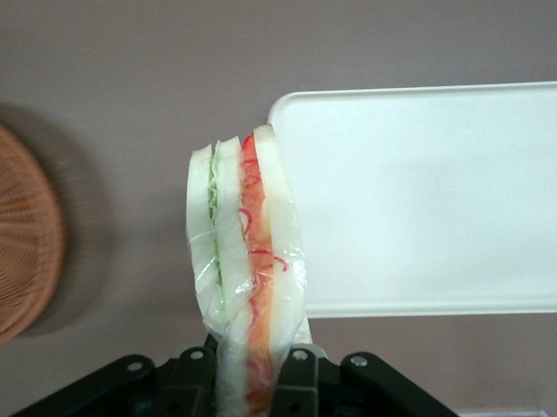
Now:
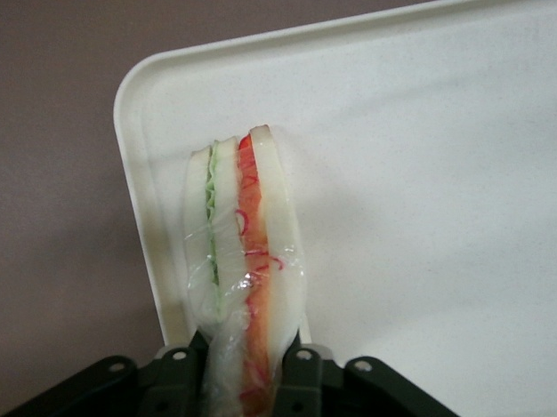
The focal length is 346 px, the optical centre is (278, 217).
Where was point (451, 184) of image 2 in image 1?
[429, 173]
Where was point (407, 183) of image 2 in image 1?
[408, 170]
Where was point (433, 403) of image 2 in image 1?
on the gripper
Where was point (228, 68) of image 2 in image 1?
[329, 102]
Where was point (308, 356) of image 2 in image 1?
on the gripper
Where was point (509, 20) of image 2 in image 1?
[466, 98]
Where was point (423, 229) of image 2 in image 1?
[413, 194]
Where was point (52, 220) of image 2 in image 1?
hidden
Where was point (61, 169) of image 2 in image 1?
hidden
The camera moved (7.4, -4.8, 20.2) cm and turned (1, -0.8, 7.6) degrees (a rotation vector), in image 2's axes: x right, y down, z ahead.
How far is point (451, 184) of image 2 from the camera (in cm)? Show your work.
Match in image 1: (429, 173)
Lens distortion: small
Without the rotation = (429, 173) rotated by (-1, 0.8, -7.6) degrees = (428, 159)
Parallax in y = 159 - 184 = -25 px
Pixels from centre = 159 - 217 = -58 px
Depth = (focal length * move down - pixels from centre * move ahead) / parallax = (346 * (-4.8) - (-58) * 20.2) / (-25) = (-1660.8 - (-1171.6)) / (-25) = -489.2 / (-25) = 19.6 cm
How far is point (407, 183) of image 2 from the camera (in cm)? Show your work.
Match in image 1: (408, 170)
Lens distortion: small
Without the rotation = (408, 170) rotated by (-1, 0.8, -7.6) degrees = (406, 159)
Parallax in y = 159 - 183 = -24 px
Pixels from centre = 159 - 217 = -58 px
Depth = (focal length * move down - pixels from centre * move ahead) / parallax = (346 * (-4.8) - (-58) * 20.2) / (-24) = (-1660.8 - (-1171.6)) / (-24) = -489.2 / (-24) = 20.4 cm
